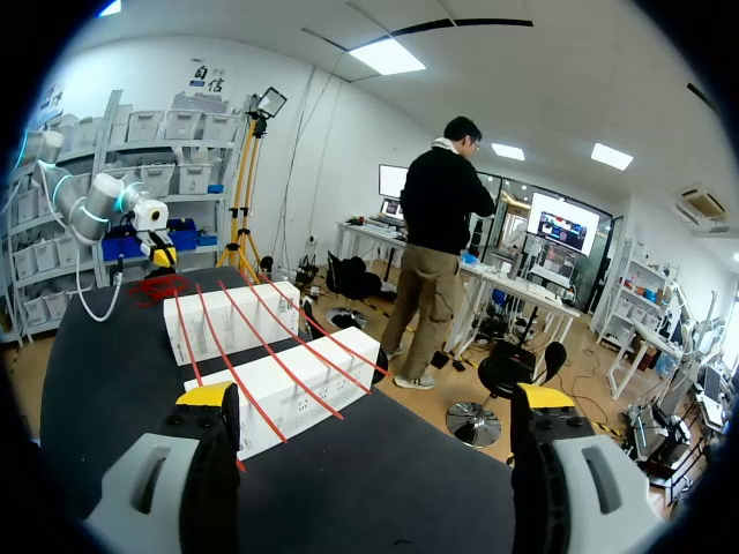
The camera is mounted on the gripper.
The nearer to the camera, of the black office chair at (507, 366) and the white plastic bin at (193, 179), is the black office chair.
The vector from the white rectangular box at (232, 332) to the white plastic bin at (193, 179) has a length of 168.4 cm.
